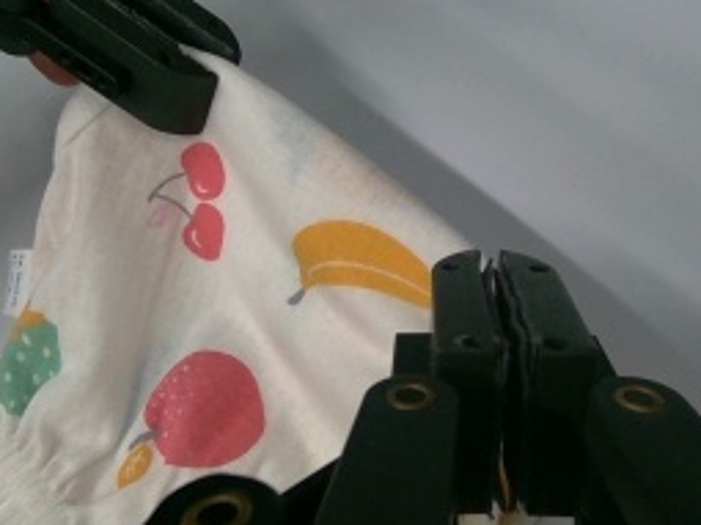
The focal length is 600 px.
- Can you tell how far the surface at (x=413, y=171) is from the camera, in centimeters? Round it.
- 17cm
- From the camera, how far is the surface at (x=449, y=262), in centimeters? Round it.
- 10cm
- Could you work out the distance between the surface at (x=413, y=171) and the surface at (x=292, y=331), in centimeters? Round it.
- 6cm
